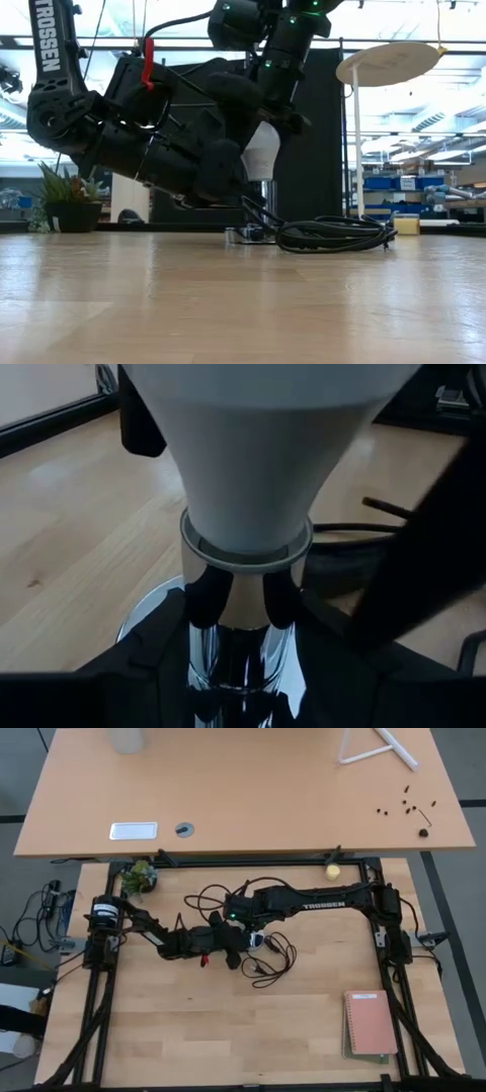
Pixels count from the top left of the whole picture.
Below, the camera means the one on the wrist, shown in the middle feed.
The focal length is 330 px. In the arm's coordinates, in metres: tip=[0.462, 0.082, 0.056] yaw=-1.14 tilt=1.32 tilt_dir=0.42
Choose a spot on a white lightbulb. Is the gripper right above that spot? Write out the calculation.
White lightbulb: pixel (246, 475)
Spot straight below the gripper: (227, 700)
Gap right in the picture ≈ -0.007 m (measured in the arm's xy plane; from this camera angle, the point appears right of the landing spot)
Gap up in the picture ≈ -0.018 m (measured in the arm's xy plane; from this camera angle, the point appears above the landing spot)
Picture right, in the arm's axes = (cos(yaw), sin(yaw)) = (cos(-1.14), sin(-1.14)) = (0.418, -0.909)
Picture up, in the arm's axes = (-sin(yaw), cos(yaw)) = (0.909, 0.418)
Move = gap right × picture right + gap up × picture up = -0.007 × (0.418, -0.909) + (-0.018) × (0.909, 0.418) = (-0.019, -0.001) m
New position = tip + move = (0.462, 0.082) + (-0.019, -0.001) = (0.443, 0.081) m
Length of the move = √((-0.019)² + (-0.001)²) = 0.019 m
Lined up (within 0.02 m)? 0.019 < 0.02, so yes
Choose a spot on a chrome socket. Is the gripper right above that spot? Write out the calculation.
Chrome socket: pixel (234, 657)
Spot straight below the gripper: (227, 700)
Gap right in the picture ≈ -0.001 m
Gap up in the picture ≈ -0.010 m (measured in the arm's xy plane; from this camera angle, the point appears above the landing spot)
Picture right, in the arm's axes = (cos(yaw), sin(yaw)) = (cos(-1.14), sin(-1.14)) = (0.418, -0.909)
Picture up, in the arm's axes = (-sin(yaw), cos(yaw)) = (0.909, 0.418)
Move = gap right × picture right + gap up × picture up = -0.001 × (0.418, -0.909) + (-0.010) × (0.909, 0.418) = (-0.010, -0.003) m
New position = tip + move = (0.462, 0.082) + (-0.010, -0.003) = (0.452, 0.079) m
Length of the move = √((-0.010)² + (-0.003)²) = 0.010 m
Lined up (within 0.02 m)? 0.010 < 0.02, so yes
